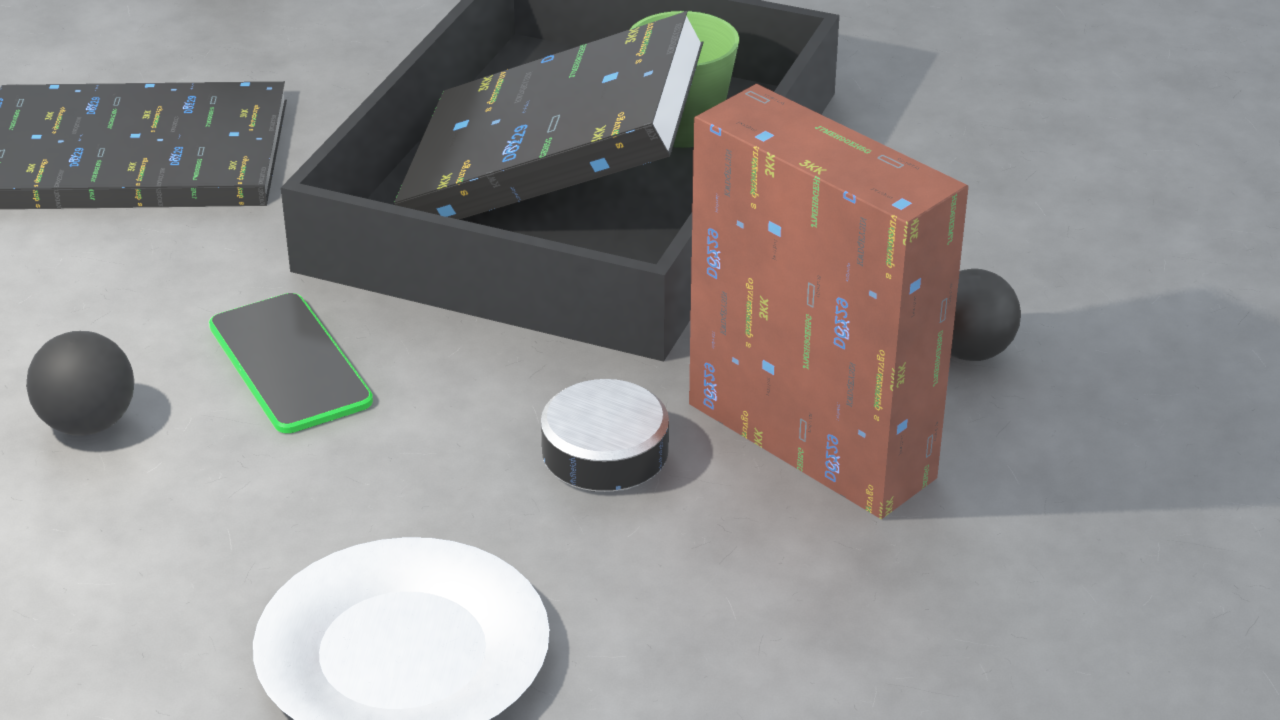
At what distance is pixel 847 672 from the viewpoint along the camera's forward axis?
1.34m

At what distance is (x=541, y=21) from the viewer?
6.373 feet

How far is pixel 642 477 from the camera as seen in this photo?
1.47 metres

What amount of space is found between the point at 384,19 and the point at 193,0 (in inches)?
7.03

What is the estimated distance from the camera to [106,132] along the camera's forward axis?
1.80m

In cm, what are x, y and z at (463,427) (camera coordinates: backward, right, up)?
(-153.0, -12.1, -4.6)

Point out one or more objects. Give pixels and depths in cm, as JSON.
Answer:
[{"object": "can", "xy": [605, 435], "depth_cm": 146.8}]

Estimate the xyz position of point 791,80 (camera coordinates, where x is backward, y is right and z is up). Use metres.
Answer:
(-1.755, 0.119, 0.219)

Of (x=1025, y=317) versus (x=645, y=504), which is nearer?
(x=645, y=504)

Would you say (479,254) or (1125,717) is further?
(479,254)

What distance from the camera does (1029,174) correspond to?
5.859 ft

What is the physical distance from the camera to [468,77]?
1.89 m

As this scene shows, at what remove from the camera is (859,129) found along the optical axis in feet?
6.04

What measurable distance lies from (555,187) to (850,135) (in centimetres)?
33.0

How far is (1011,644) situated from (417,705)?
362mm

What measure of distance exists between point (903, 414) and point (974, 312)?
0.535 feet

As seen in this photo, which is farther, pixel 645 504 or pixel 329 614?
pixel 645 504

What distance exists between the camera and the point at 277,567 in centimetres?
141.8
